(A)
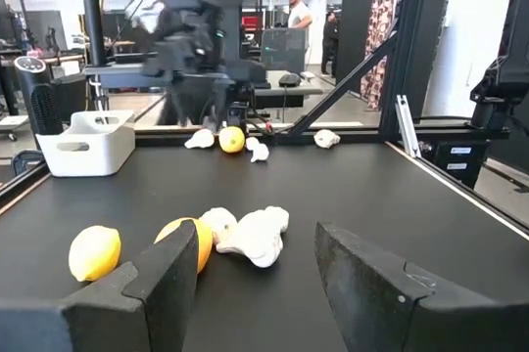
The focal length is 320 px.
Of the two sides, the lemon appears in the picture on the left.
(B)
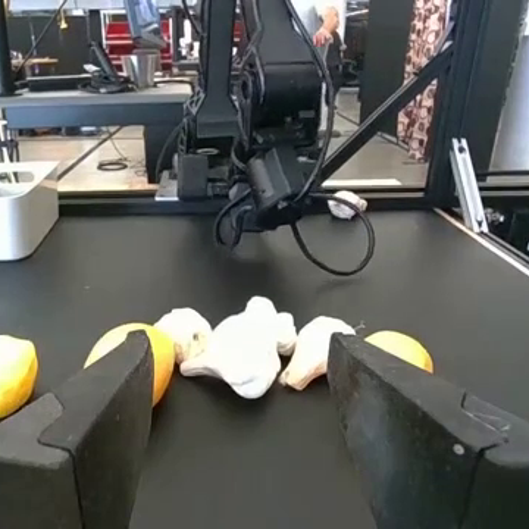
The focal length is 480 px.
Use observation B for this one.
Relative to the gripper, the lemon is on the left.
